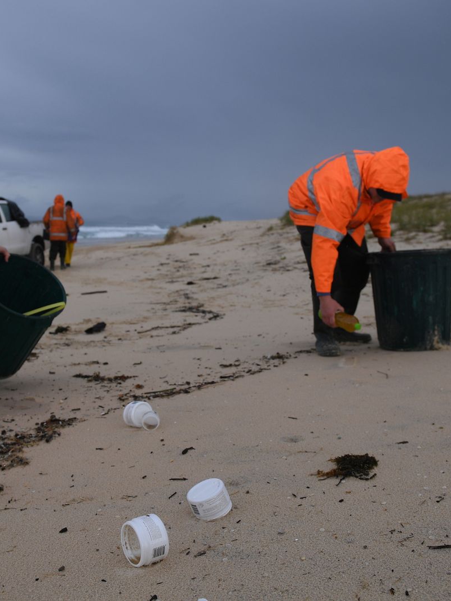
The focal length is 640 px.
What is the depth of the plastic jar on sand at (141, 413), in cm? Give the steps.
Edges: (122, 416), (159, 416)
Actual size ≈ 19.0 cm
Apparent size = 159 − 122 = 37 px
Distance = focal length × actual size ÷ apparent size = 640 × 19.0 ÷ 37 = 328.6 cm
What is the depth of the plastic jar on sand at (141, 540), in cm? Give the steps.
Edges: (137, 517), (151, 563)
Actual size ≈ 15.6 cm
Apparent size = √((151 − 137)² + (563 − 517)²) = 48 px
Distance = focal length × actual size ÷ apparent size = 640 × 15.6 ÷ 48 = 208.0 cm
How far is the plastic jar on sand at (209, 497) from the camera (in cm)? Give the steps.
Edges: (200, 481), (218, 518)
Actual size ≈ 14.6 cm
Apparent size = √((218 − 200)² + (518 − 481)²) = 41 px
Distance = focal length × actual size ÷ apparent size = 640 × 14.6 ÷ 41 = 227.9 cm
